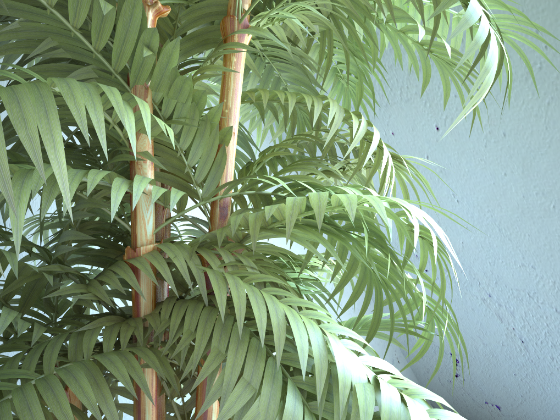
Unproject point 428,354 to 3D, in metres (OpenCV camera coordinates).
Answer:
(0.66, 0.65, 2.18)

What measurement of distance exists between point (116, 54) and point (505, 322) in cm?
165

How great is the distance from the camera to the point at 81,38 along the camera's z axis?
1.42 feet

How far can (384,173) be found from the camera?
0.64 m

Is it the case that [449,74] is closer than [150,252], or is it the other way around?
[150,252]

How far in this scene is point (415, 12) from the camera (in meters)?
0.70

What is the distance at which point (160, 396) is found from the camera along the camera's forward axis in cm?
56

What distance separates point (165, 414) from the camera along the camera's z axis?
1.92 feet

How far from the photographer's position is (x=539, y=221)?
1.35 m

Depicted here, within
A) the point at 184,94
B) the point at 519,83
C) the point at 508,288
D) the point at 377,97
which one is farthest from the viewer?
the point at 508,288

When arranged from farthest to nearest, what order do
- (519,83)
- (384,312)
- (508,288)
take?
(384,312) → (508,288) → (519,83)

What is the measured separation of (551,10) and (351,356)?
962mm

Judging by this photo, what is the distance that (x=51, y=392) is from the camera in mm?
355

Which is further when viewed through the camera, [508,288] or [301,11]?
[508,288]

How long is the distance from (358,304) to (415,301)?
1.72 m

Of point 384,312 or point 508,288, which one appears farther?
point 384,312

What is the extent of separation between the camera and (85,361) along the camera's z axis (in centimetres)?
42

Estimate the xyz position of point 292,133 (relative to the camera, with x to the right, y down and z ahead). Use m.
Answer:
(0.02, -0.11, 0.70)

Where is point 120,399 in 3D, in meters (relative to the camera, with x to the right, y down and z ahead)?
(-0.51, 0.61, 1.57)

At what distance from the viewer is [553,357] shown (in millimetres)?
1639

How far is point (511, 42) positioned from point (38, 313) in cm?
76

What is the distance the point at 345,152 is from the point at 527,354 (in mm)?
1368

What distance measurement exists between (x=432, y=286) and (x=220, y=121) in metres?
0.32
